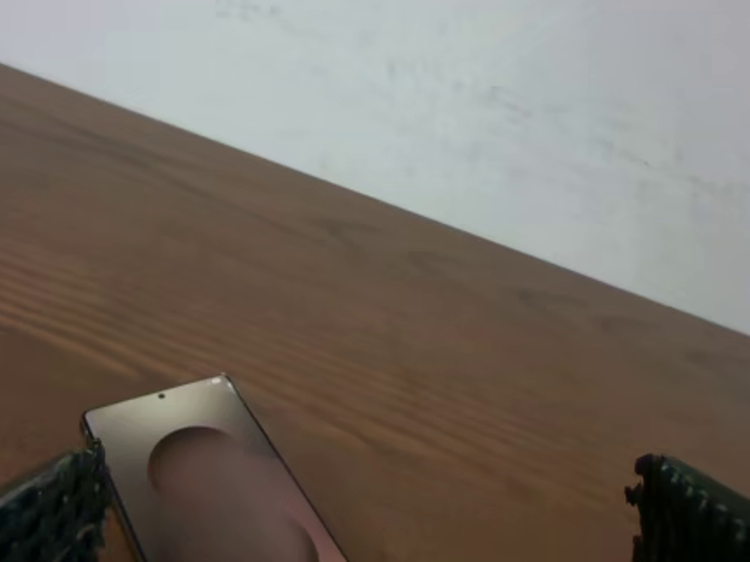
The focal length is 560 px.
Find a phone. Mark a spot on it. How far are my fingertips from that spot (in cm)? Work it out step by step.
Where the fingertips would meet: pixel (380, 485), depth: about 9.5 cm
Phone: pixel (230, 537), depth: about 24.4 cm
Forward = object depth - fingertip depth = 24.4 - 9.5 = 14.9 cm
Right of the fingertips: about -6.7 cm
Down from the fingertips: about 7.6 cm
Distance = sqrt(forward^2 + right^2 + down^2) = sqrt(14.9^2 + (-6.7)^2 + 7.6^2) = 18.0 cm
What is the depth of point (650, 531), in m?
0.092
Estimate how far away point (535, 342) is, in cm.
48.5
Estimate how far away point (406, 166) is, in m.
0.595
